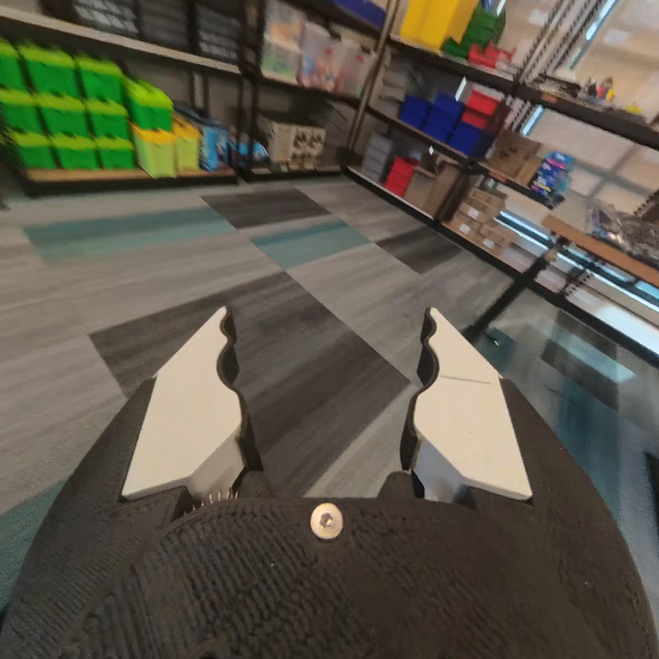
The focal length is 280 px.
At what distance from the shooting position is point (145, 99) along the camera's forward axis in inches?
56.67

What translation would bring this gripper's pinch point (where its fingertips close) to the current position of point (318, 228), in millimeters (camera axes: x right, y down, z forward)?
(-83, -747, 1920)

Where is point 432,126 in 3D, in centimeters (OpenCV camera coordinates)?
(92.8, -182.0, 247.9)

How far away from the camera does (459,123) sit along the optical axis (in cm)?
235.1

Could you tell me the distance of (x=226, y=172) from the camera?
81.00 inches

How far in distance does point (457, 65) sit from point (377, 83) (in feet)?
2.642

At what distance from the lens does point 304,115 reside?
102.20 inches

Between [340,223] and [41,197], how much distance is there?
5.820 ft

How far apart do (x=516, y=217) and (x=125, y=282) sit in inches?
135.66

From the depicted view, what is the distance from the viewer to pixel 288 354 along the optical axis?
118.0cm

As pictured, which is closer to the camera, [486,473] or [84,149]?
[486,473]

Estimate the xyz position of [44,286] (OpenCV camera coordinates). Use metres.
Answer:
(-1.106, -0.169, 1.074)

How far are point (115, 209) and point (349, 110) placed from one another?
2.269m

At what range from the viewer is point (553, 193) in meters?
2.109

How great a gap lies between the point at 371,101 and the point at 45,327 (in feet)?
10.515

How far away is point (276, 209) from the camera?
6.809 ft

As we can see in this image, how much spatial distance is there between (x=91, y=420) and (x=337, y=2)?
2805 millimetres

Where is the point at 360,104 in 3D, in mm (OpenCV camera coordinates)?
(295, -2110, 2593)

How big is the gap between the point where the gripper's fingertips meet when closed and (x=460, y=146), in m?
2.986

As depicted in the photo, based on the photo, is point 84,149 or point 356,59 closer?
point 84,149

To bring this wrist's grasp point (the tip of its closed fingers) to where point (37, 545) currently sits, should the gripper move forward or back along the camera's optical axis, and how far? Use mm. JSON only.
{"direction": "back", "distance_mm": 103}

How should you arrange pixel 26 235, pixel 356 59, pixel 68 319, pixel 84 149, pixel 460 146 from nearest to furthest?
1. pixel 68 319
2. pixel 26 235
3. pixel 84 149
4. pixel 356 59
5. pixel 460 146

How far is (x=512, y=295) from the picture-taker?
120.6 centimetres

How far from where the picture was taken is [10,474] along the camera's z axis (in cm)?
68.4

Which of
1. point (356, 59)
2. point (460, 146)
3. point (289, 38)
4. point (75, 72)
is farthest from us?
point (460, 146)

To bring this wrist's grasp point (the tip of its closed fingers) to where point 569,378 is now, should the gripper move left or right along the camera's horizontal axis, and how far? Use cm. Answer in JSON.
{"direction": "right", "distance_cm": 143.6}

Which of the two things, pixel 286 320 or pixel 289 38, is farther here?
pixel 289 38
